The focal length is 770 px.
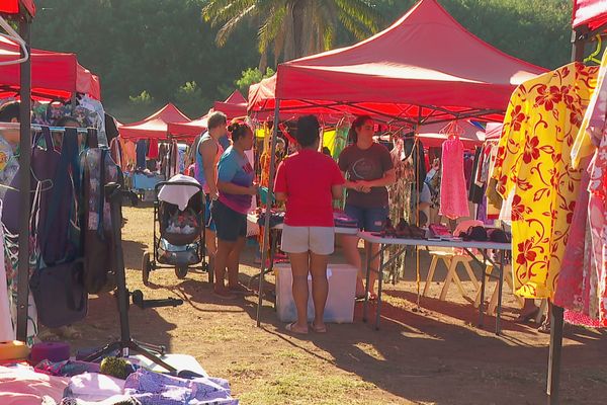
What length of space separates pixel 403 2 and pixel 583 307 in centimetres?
5425

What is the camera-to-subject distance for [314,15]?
30828 millimetres

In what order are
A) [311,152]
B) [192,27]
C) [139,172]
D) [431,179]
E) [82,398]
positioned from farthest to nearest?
1. [192,27]
2. [139,172]
3. [431,179]
4. [311,152]
5. [82,398]

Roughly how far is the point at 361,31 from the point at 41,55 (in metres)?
29.9

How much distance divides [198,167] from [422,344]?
13.3 feet

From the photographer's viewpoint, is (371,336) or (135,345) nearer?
(135,345)

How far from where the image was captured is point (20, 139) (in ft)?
13.8

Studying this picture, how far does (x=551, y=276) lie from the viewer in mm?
3986

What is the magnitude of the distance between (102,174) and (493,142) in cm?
720

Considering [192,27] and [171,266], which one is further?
[192,27]

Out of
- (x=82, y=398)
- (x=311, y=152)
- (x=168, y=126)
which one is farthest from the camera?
(x=168, y=126)

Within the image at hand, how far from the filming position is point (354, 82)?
679 cm

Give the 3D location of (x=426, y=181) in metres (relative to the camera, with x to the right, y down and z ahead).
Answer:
(2.26, -0.38, 14.07)

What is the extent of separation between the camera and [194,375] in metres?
3.43

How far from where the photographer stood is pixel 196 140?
13.0m

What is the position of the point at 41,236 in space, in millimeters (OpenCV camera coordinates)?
(-1807, 234, 5297)

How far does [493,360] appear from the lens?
6305mm

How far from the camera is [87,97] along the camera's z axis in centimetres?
795

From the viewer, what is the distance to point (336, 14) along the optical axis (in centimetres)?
3228

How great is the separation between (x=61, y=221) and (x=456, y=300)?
206 inches

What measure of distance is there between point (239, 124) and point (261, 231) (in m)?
1.91

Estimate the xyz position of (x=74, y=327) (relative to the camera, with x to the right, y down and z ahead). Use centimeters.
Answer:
(-199, 108, 665)
